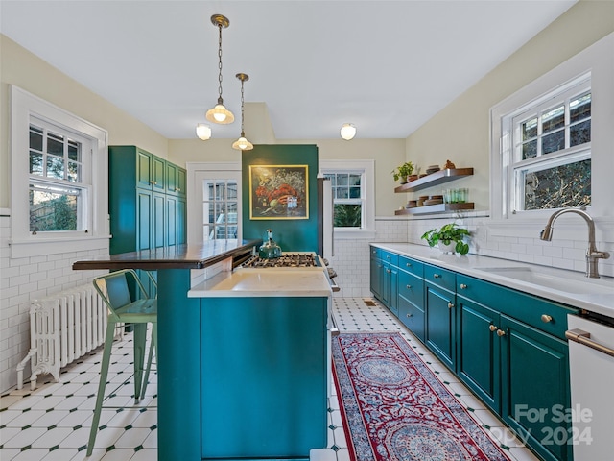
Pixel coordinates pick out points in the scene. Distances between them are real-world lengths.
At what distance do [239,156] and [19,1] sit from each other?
3095 millimetres

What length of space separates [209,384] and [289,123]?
11.8 feet

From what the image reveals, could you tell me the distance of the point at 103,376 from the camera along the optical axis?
162 centimetres

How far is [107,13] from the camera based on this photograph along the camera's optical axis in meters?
2.01

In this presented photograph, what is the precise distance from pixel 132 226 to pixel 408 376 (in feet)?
10.8

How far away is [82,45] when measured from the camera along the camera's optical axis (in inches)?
92.8

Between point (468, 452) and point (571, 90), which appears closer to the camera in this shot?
point (468, 452)

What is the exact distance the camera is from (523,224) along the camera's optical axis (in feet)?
7.79

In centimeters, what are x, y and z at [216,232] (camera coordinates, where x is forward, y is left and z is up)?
(502, 156, -4)

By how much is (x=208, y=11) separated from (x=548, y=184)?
111 inches

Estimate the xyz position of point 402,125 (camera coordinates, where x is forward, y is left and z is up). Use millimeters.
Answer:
(4340, -1417, 1560)

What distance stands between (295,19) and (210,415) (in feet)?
8.36

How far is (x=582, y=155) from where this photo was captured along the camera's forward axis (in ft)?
6.51

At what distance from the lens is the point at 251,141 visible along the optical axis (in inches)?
140

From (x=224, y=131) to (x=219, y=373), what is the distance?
12.7ft

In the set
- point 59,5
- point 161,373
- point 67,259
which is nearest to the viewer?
point 161,373

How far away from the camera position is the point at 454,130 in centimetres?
352

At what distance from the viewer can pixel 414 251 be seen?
3502 mm

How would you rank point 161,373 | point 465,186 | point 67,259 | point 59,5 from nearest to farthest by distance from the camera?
point 161,373 → point 59,5 → point 67,259 → point 465,186

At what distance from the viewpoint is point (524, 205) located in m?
2.56

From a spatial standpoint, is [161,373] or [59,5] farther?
[59,5]

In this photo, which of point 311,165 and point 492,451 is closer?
point 492,451

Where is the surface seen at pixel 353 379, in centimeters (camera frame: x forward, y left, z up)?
(233, -37, -119)
